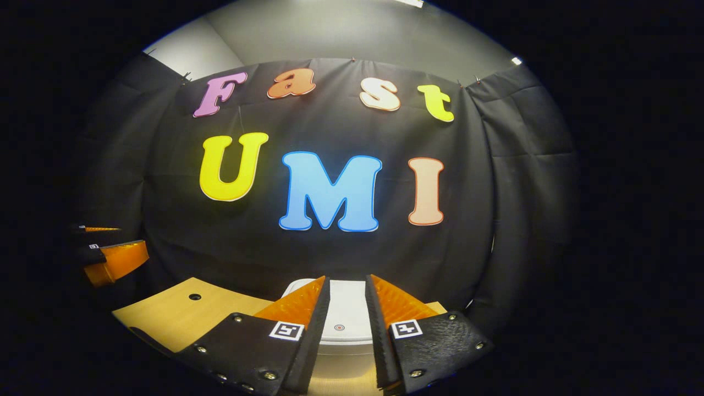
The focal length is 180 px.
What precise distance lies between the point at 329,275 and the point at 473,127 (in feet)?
3.336

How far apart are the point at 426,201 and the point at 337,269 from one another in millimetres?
441

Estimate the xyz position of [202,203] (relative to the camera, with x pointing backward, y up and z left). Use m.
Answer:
(-0.510, -0.005, 0.572)

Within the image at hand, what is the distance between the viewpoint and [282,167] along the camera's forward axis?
564 mm

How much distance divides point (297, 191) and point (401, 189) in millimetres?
370

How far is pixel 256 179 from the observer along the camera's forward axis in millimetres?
551

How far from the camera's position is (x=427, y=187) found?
0.634 m

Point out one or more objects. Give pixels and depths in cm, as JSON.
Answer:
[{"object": "black wall", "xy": [341, 253], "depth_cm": 58.6}]

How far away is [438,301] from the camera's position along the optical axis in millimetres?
638

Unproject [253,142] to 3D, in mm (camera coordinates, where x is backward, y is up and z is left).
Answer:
(-548, 251, 353)

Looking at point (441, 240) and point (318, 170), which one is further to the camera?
point (441, 240)

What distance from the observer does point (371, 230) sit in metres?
0.601

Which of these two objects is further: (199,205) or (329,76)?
(329,76)

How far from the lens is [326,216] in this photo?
0.578 meters

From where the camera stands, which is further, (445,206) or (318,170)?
(445,206)

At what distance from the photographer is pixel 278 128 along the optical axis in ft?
1.844

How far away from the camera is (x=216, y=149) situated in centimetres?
51.6

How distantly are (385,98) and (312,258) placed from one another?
0.776 metres
